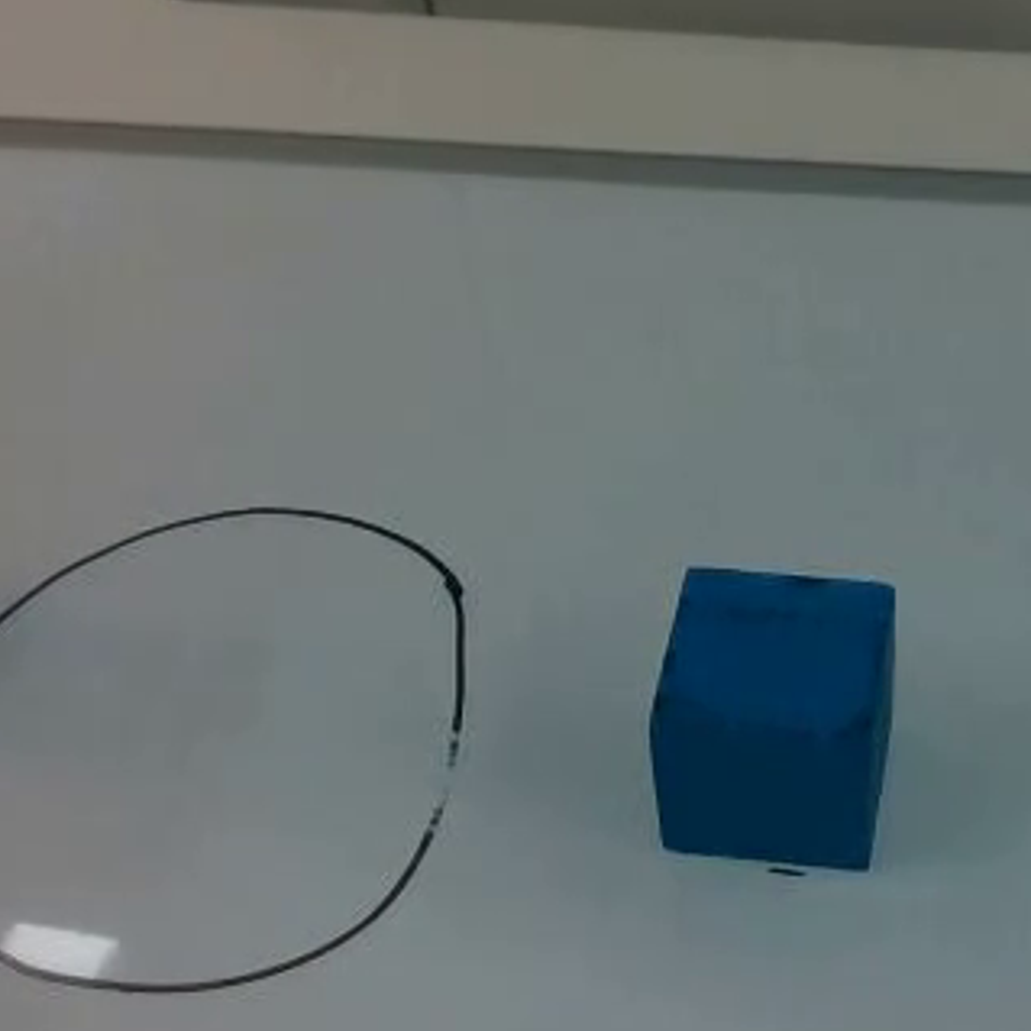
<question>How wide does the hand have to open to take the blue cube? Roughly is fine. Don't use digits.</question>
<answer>Five centimetres</answer>
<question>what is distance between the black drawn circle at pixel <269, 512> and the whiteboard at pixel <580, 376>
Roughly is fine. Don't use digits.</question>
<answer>Ten centimetres</answer>
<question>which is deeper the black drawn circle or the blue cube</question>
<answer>The black drawn circle</answer>
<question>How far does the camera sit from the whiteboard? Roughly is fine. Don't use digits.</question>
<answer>Fifty-nine centimetres</answer>
